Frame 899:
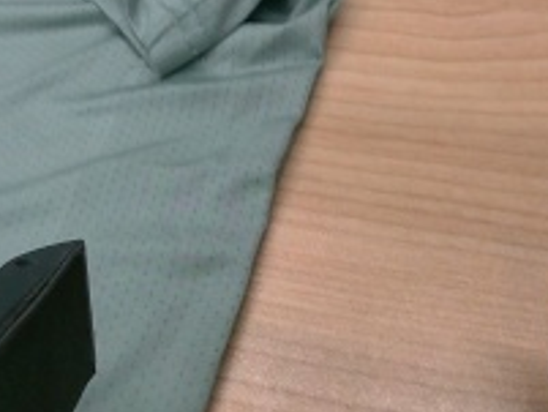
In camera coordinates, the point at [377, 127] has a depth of 156 mm.
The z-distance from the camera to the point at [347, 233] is 140 mm.
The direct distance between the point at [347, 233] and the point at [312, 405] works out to 41 mm.
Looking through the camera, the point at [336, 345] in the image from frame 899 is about 125 mm away.
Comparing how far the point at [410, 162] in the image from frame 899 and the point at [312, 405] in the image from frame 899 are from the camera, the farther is the point at [410, 162] in the image from frame 899.
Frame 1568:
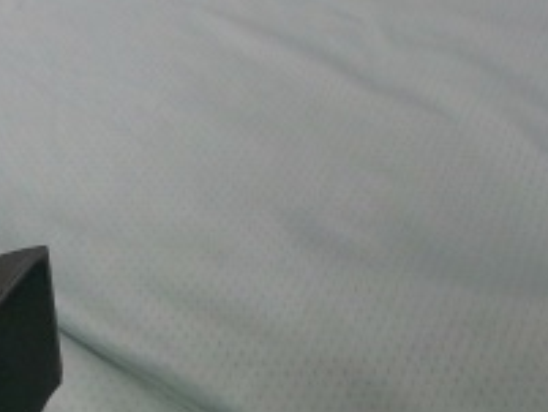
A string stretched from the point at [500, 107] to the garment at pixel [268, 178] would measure 86 mm.
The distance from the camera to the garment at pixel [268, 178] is 194 mm.
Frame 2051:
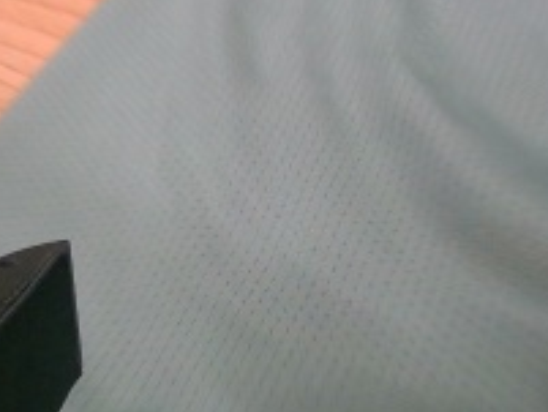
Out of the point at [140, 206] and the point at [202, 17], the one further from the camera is the point at [202, 17].
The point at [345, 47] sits 177 mm from the camera.
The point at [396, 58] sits 172 mm from the camera.
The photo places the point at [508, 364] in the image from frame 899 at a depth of 116 mm.
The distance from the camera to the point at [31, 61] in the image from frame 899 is 194 mm.
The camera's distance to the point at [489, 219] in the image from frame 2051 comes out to 141 mm.
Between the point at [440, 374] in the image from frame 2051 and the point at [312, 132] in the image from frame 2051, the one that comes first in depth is the point at [440, 374] in the image from frame 2051.
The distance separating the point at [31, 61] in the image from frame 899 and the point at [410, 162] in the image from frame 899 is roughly 127 mm.
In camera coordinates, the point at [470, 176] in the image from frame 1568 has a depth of 192 mm.
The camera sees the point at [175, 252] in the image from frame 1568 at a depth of 179 mm.
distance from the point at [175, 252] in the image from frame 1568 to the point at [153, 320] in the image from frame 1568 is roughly 23 mm
